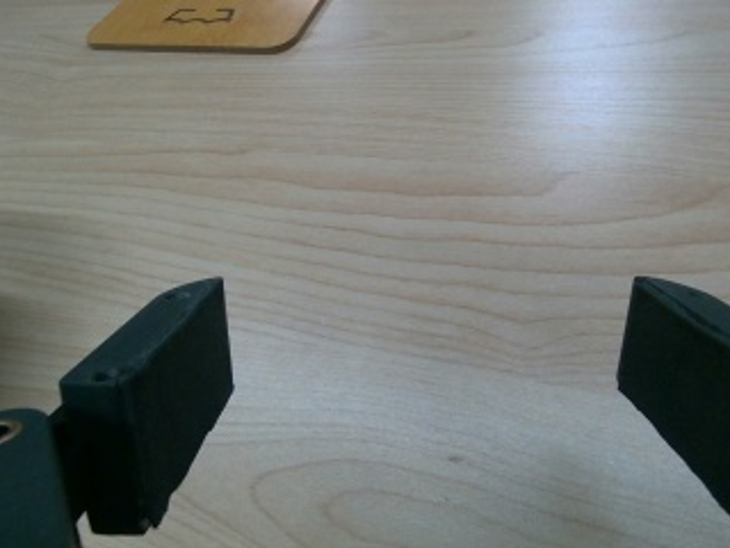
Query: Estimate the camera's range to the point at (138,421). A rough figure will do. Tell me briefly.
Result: The depth is 66 mm.
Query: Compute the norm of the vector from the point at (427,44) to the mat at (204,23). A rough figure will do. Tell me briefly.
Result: Approximately 136 mm.
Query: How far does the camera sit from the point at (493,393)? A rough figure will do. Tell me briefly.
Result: The depth is 138 mm.
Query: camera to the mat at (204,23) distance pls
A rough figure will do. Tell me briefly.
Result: 289 mm from the camera.
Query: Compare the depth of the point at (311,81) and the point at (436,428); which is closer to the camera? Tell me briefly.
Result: The point at (436,428) is nearer the lens.
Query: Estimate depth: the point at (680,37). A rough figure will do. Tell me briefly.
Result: The camera is 216 mm from the point at (680,37).
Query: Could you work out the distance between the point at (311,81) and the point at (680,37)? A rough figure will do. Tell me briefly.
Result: approx 171 mm
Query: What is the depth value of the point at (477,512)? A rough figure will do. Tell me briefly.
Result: Somewhere near 122 mm.
